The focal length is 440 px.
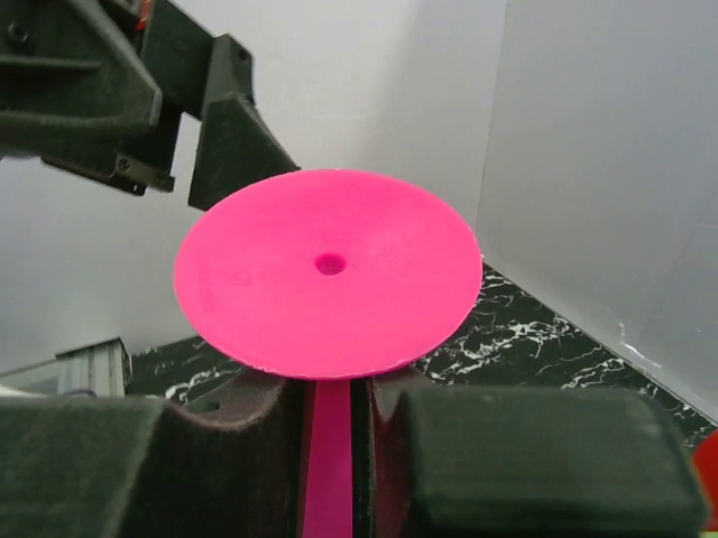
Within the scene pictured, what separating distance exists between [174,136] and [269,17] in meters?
0.453

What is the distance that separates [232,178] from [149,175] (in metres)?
0.045

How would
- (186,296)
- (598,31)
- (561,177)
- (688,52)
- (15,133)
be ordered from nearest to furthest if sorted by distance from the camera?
(186,296) → (15,133) → (688,52) → (598,31) → (561,177)

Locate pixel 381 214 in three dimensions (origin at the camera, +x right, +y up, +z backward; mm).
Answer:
(6, 16, -123)

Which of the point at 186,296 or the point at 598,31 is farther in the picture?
the point at 598,31

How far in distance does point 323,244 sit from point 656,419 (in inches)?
3.57

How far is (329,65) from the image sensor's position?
2.214ft

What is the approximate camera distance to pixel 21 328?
2.169 ft

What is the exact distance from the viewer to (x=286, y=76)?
65.4 cm

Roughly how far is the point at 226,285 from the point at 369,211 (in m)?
0.045

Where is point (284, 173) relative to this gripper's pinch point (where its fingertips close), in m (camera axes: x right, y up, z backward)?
(-0.028, 0.065, -0.063)

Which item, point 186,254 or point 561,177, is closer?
point 186,254

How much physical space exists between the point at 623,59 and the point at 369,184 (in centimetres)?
67.8

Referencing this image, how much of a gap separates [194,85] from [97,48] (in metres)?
0.092

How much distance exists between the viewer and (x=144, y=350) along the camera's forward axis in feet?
2.414

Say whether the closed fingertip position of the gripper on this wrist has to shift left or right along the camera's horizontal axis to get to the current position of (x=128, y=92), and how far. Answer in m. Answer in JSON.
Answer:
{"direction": "left", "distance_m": 0.068}

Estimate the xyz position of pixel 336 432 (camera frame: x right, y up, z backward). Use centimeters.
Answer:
(-0.6, -3.8, -10.4)

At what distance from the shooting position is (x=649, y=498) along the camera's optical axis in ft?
0.097

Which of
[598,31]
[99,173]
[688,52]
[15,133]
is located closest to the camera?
[15,133]

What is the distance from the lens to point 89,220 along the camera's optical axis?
0.628 metres

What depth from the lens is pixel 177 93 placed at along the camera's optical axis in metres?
0.233

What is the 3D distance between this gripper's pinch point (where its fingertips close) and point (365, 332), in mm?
53

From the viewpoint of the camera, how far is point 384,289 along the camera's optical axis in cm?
10.6

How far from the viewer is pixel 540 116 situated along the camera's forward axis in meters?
0.769

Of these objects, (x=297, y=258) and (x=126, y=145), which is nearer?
(x=297, y=258)

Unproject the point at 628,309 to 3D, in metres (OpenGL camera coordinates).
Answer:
(0.436, -0.060, -0.709)

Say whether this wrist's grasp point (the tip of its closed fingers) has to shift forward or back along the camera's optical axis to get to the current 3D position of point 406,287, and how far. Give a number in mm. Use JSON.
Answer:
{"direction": "back", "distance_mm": 45}
